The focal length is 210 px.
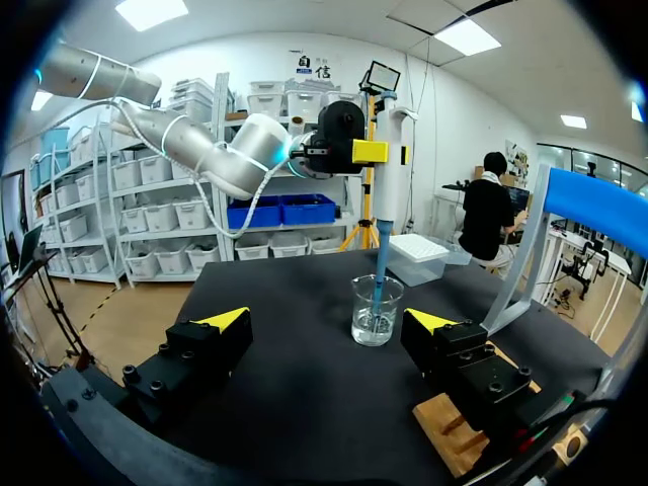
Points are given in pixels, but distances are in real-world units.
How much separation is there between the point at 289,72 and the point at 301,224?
1.61 meters

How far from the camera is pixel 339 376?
212mm

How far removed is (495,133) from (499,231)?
9.302 feet

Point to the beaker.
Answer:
(377, 313)

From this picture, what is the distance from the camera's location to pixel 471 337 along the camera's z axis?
6.1 centimetres

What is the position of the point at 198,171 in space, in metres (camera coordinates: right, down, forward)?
(-0.259, -0.130, 0.359)

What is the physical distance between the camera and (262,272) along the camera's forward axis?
0.46m

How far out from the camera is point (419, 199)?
8.258 feet

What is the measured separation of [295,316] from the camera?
0.32 metres

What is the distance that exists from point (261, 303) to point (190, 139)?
0.35 m

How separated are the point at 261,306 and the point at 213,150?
1.022ft

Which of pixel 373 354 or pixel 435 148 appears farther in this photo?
pixel 435 148

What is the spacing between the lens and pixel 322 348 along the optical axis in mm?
256

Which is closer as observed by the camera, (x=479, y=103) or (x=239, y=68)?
(x=239, y=68)

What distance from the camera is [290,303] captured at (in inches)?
13.91

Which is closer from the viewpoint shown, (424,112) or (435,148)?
(424,112)

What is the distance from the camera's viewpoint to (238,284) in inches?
15.98

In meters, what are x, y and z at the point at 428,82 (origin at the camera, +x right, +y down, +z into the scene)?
(1.339, -2.044, 2.059)
